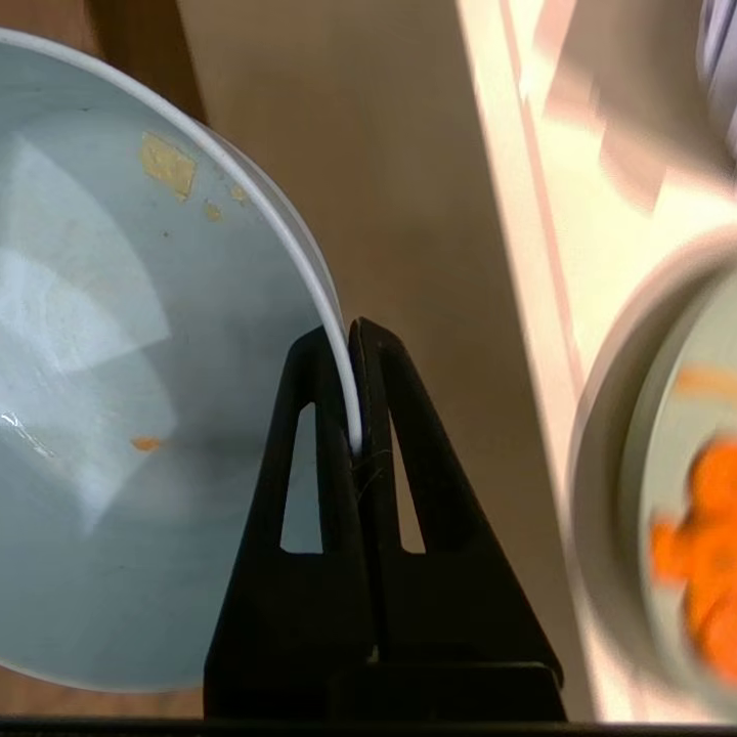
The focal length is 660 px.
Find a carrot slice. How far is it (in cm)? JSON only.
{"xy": [733, 467], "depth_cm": 26.1}
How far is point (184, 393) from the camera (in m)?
0.16
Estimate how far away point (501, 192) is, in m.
0.23
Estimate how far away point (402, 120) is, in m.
0.26
